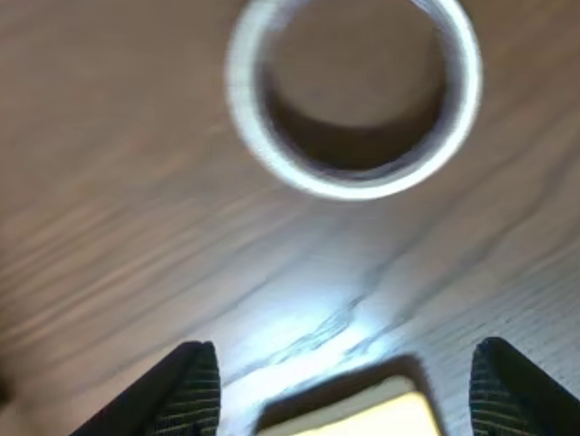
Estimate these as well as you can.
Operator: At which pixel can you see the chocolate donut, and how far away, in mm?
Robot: I don't see a chocolate donut.
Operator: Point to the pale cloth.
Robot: I don't see the pale cloth anywhere in the frame.
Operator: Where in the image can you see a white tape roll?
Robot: (243, 84)
